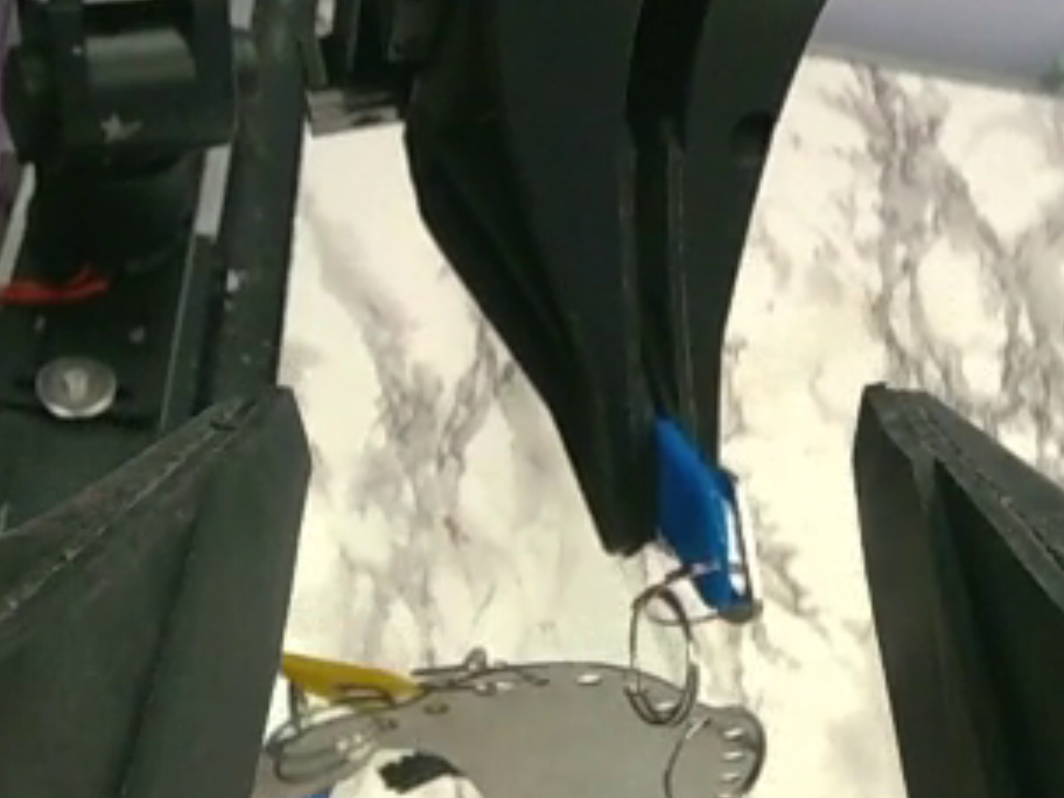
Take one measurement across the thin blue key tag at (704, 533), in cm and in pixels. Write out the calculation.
Actual size ~ 2.6 cm
Opposite edges: (695, 445), (713, 609)
Size in the image = sqrt((713 - 695)**2 + (609 - 445)**2) = 165 px
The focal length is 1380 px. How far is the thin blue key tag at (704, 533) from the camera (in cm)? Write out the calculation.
Depth = focal length * actual size / size in the image = 1380 * 2.6 / 165 = 21.7 cm
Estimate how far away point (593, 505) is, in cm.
24.3
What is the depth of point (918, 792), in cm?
12.5
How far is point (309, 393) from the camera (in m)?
0.59
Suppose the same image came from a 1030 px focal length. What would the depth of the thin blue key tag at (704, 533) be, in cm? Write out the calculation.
Depth = focal length * actual size / size in the image = 1030 * 2.6 / 165 = 16.2 cm
